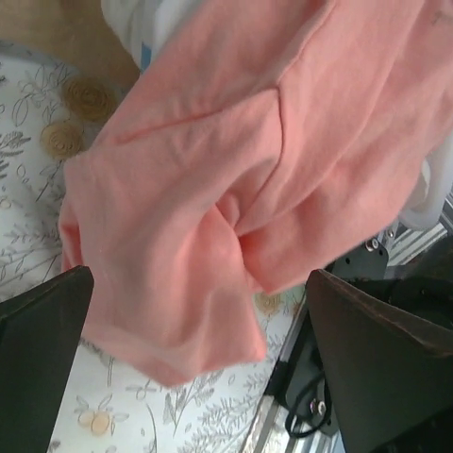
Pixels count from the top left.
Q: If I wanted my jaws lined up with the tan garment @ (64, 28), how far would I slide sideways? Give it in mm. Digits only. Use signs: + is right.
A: -80
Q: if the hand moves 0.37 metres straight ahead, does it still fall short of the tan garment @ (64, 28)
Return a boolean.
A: False
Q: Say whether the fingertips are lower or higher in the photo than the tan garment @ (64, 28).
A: Lower
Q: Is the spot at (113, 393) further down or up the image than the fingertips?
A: Down
